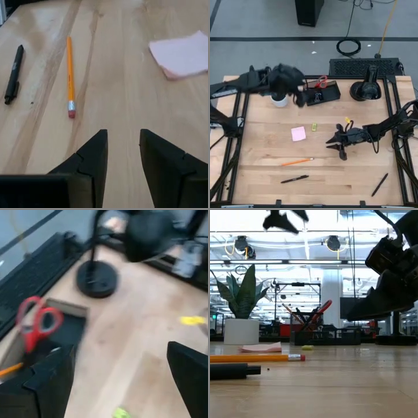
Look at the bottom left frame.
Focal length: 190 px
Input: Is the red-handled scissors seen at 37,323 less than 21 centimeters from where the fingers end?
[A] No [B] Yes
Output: [A] No
